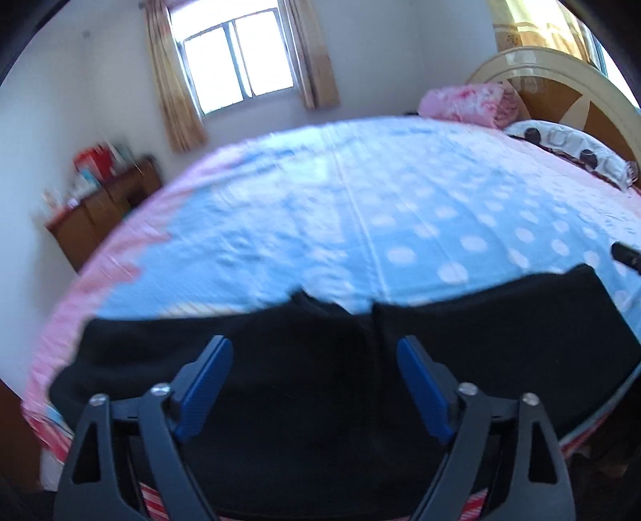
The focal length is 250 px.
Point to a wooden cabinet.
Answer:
[96,204]

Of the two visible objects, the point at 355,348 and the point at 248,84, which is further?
the point at 248,84

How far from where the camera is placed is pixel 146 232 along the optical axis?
1.440 ft

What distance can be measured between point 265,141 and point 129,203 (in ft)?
5.356

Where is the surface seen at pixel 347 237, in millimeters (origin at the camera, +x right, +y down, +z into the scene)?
(41, -43, 289)

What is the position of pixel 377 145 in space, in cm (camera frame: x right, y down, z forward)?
(18.5, -37.1, 62.3)

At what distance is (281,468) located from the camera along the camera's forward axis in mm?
110

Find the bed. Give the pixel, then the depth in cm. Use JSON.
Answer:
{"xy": [360, 200], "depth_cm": 36.7}

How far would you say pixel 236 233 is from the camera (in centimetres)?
35.6

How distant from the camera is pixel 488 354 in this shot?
13.0 centimetres

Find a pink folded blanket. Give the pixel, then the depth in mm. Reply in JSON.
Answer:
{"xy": [464, 102], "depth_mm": 848}

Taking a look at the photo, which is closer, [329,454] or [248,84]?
[329,454]

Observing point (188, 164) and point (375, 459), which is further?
point (188, 164)

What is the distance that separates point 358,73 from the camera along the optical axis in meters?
1.664

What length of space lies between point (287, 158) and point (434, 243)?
0.573 metres

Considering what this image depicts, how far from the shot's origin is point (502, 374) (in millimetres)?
117

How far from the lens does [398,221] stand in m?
0.298

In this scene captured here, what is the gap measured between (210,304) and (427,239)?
24.8 centimetres

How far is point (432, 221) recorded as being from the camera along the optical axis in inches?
11.10

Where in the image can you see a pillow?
(569,148)

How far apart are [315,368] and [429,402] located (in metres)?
0.096
